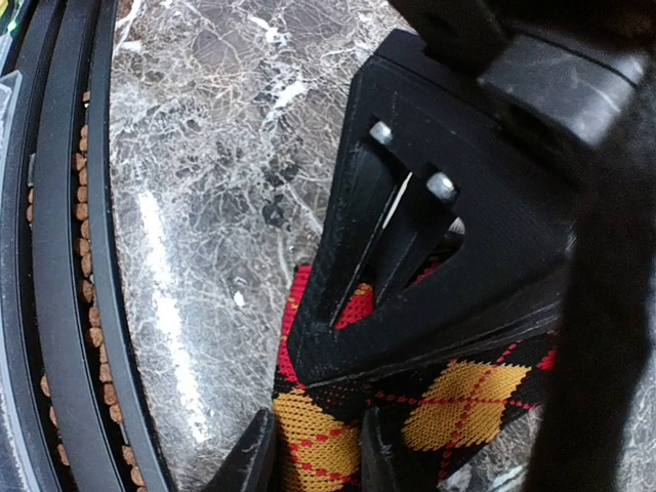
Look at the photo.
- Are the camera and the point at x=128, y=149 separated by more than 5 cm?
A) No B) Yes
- B
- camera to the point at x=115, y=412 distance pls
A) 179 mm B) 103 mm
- B
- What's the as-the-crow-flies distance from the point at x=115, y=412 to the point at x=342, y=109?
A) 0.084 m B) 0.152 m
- B
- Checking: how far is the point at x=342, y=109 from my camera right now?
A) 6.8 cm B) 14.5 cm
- B
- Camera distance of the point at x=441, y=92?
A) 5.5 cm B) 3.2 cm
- A
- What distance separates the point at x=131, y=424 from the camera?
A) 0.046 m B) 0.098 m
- B
